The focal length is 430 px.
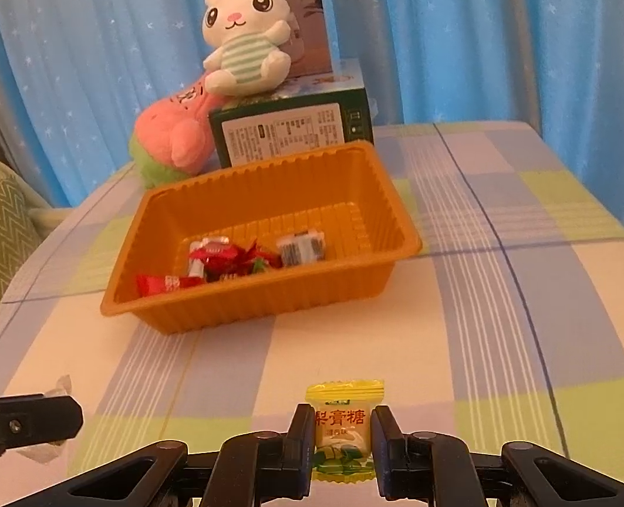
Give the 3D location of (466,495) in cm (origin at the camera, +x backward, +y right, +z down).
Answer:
(-6.3, 2.6, 4.1)

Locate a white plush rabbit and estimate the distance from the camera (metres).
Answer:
(241, 46), 0.524 metres

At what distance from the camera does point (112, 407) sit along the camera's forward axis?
0.333 meters

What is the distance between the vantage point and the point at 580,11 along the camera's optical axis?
23.39 inches

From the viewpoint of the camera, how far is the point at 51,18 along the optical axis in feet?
3.177

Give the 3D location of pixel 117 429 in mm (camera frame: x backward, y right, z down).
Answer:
(-313, -162, 138)

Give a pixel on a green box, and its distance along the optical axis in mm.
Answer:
(291, 131), 548 mm

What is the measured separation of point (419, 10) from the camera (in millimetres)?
732

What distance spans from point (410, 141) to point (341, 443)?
62.2 centimetres

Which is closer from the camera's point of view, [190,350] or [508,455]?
[508,455]

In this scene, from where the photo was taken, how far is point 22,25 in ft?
3.273

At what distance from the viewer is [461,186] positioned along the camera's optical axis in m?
0.528

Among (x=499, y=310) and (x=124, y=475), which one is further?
(x=499, y=310)

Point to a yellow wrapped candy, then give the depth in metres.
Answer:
[345,428], 0.128 metres

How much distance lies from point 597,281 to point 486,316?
0.410 feet

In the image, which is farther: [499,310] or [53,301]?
[53,301]

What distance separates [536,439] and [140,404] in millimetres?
307

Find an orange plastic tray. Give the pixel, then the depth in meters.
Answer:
(391, 210), 0.382 meters

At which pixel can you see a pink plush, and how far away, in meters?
(174,131), 0.619 meters

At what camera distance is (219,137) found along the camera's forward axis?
0.558 meters

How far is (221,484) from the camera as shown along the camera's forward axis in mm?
70

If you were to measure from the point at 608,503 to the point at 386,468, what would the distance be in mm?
49
